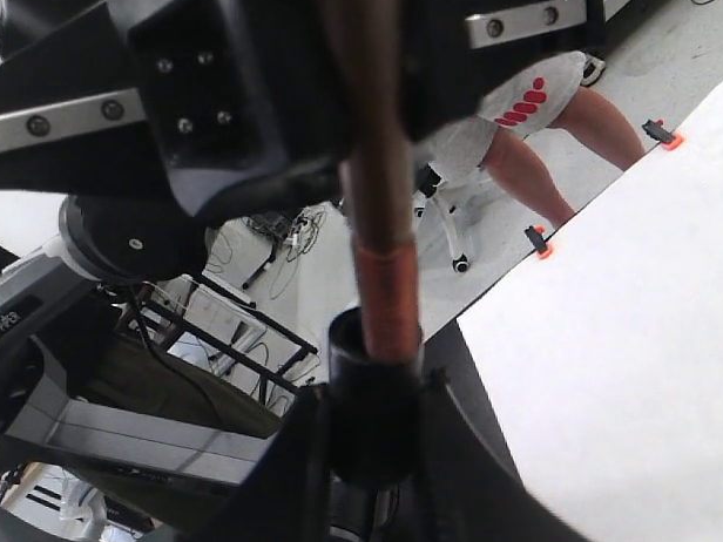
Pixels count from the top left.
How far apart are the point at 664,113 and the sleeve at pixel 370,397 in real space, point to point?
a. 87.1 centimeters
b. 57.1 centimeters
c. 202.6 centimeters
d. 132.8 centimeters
c.
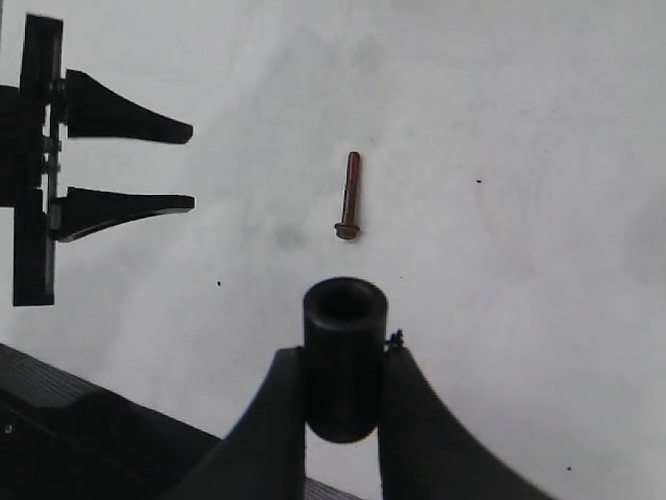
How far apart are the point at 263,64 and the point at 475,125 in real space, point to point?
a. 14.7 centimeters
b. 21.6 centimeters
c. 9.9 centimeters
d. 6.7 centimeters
b.
